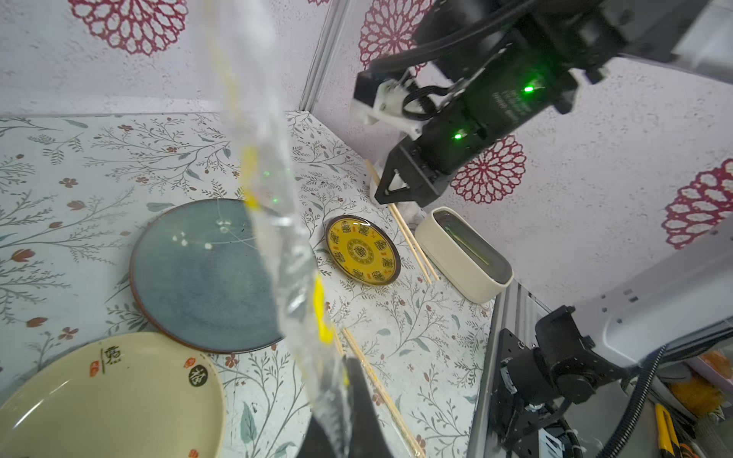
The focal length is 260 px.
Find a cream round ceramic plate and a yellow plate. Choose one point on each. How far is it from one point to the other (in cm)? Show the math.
Cream round ceramic plate: at (128, 398), depth ≈ 21.0 cm
Yellow plate: at (362, 249), depth ≈ 47.4 cm
Offset across the image ≈ 22.6 cm
Depth offset = 47.4 - 21.0 = 26.4 cm
Distance = √(offset across the image² + depth offset²) = √(22.6² + 26.4²) = 34.8 cm
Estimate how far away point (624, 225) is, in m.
0.520
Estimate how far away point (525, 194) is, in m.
0.599
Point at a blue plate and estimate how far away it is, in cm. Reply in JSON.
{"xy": [199, 279], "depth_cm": 29.3}
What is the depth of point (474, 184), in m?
0.656
